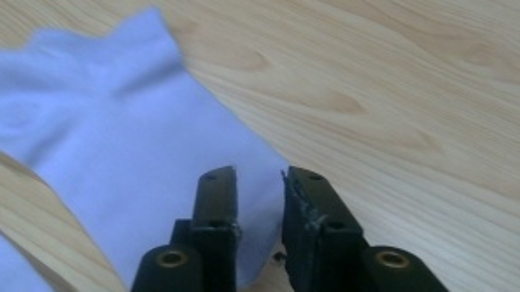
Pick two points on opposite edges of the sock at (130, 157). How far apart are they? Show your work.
True size ≈ 8.1 cm
Edges: (73, 214), (202, 88)
Size in the image = √((202 - 73)² + (214 - 88)²) = 180 px
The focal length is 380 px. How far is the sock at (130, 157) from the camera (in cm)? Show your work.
Distance from the camera = focal length · true size / size in the image = 380 · 8.1 / 180 = 17.1 cm
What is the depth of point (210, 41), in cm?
19.1
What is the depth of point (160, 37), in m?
0.184
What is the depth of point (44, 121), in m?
0.171
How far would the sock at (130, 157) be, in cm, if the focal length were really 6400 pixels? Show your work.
Distance from the camera = focal length · true size / size in the image = 6400 · 8.1 / 180 = 288.0 cm
